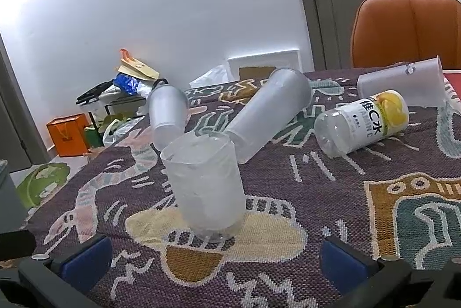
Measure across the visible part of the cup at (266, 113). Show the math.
Real size ≈ 6.5 cm
Endpoints: (251, 97), (281, 129)
Size in the image = √((281 − 251)² + (129 − 97)²) = 44 px
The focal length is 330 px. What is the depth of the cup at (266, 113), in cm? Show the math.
Depth = focal length × real size / size in the image = 330 × 6.5 / 44 = 48.8 cm
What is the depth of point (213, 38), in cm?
198.1
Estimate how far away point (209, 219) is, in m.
0.312
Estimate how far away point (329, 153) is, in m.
0.415
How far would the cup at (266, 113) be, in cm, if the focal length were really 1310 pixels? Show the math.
Depth = focal length × real size / size in the image = 1310 × 6.5 / 44 = 193.5 cm
